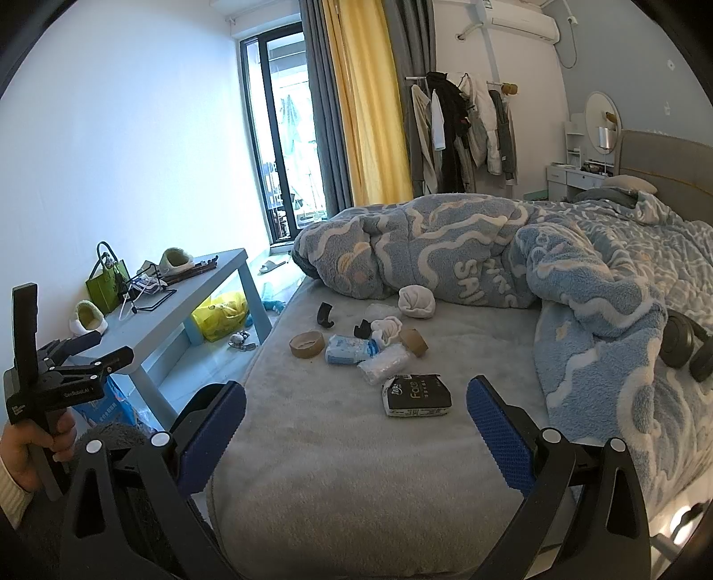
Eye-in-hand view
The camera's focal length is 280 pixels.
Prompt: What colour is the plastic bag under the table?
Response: yellow

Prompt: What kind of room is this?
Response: a bedroom

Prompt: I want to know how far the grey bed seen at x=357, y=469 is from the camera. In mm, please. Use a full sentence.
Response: The camera is separated from the grey bed seen at x=357, y=469 by 230 millimetres.

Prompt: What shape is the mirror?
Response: oval

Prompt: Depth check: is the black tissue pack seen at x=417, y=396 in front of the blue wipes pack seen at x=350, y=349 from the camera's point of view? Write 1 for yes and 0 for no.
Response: 1

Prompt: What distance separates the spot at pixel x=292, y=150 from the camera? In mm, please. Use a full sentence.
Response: In this image, the depth of the spot at pixel x=292, y=150 is roughly 2216 millimetres.

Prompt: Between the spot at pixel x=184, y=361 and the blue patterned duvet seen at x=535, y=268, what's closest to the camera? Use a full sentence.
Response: Measured from the camera, the closer of the spot at pixel x=184, y=361 and the blue patterned duvet seen at x=535, y=268 is the blue patterned duvet seen at x=535, y=268.

